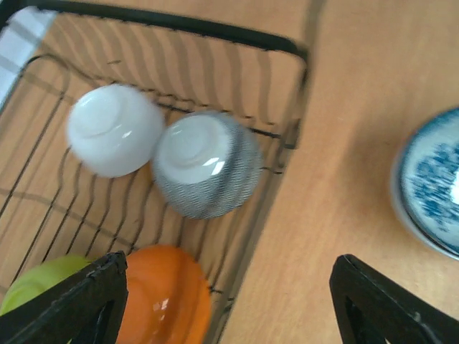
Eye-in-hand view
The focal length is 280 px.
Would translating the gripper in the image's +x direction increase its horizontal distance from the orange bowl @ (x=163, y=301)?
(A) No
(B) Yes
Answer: (B) Yes
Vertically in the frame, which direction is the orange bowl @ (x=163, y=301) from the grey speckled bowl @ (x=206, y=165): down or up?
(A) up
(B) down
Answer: (B) down
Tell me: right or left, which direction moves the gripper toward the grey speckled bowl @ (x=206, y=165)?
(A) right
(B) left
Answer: (B) left
